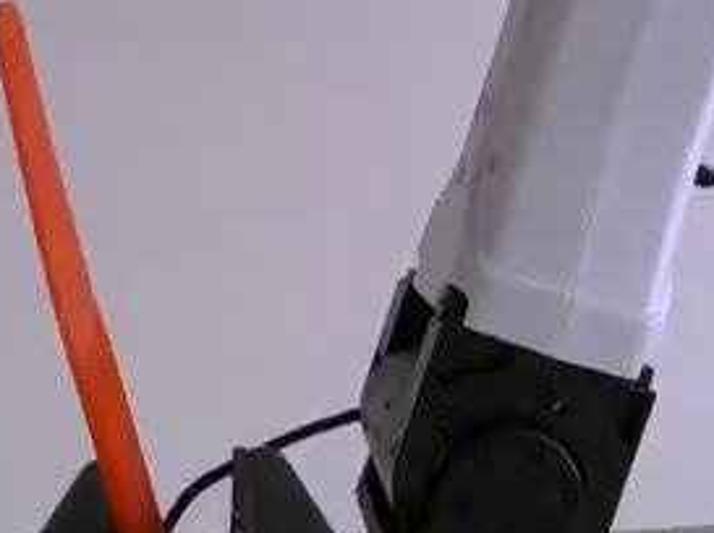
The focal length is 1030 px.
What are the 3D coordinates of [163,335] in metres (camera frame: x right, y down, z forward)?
(-0.158, 0.057, 0.840)

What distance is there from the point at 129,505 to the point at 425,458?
20.3 centimetres

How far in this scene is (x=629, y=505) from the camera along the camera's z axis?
93.7 centimetres

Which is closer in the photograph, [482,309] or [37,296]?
[482,309]

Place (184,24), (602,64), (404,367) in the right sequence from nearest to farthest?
(602,64) < (404,367) < (184,24)

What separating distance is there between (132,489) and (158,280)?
2.484 ft

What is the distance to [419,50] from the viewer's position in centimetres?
80.0

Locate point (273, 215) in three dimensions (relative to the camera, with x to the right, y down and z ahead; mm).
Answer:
(-67, -41, 822)

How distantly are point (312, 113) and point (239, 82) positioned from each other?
63 millimetres

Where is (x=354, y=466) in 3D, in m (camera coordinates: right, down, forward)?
(-0.005, 0.165, 0.895)

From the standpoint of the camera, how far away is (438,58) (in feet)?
2.637

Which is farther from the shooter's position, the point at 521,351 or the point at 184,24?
the point at 184,24

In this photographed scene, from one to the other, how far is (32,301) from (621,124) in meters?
0.646

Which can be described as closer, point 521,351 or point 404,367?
point 521,351

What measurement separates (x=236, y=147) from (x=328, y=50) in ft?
0.341

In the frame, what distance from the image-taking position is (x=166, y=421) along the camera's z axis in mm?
863

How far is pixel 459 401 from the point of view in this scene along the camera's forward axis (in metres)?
0.274

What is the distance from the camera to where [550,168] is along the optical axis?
0.874 feet

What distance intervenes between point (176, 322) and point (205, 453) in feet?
0.387

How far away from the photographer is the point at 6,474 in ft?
2.827

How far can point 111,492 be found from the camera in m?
0.084

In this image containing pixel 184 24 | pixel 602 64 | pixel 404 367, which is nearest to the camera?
pixel 602 64

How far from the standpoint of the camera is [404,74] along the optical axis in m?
0.804
